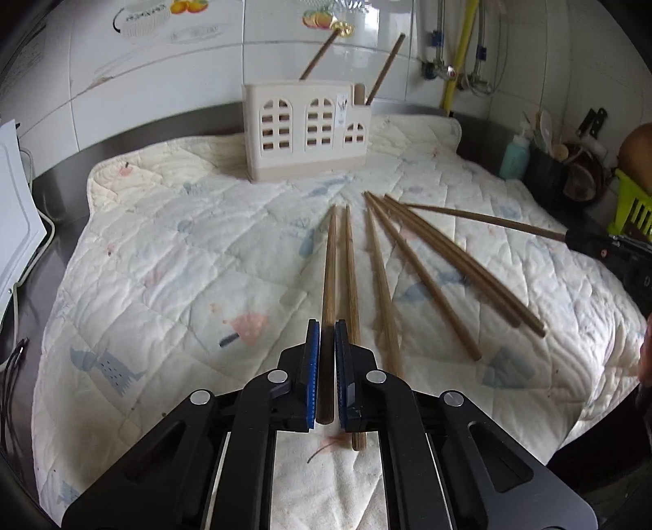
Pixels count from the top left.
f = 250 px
1. farther from camera: the quilted cloth near (163, 252) than the teal bottle near (514, 156)? Format: JSON
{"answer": false}
2. distance camera the cream holder near (306, 130)
(in centimetres) Format: JSON
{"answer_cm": 30.6}
3. what is distance of the surface at (256, 180) to the camera
(in centimetres) Format: JSON
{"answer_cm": 33.2}
4. Distance of the surface at (374, 365) from the lens in centimetres? Format: JSON
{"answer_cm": 8.7}
5. Distance between the cream holder near (306, 130) and the teal bottle near (514, 156) please
(in centimetres) Format: JSON
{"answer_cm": 48.9}
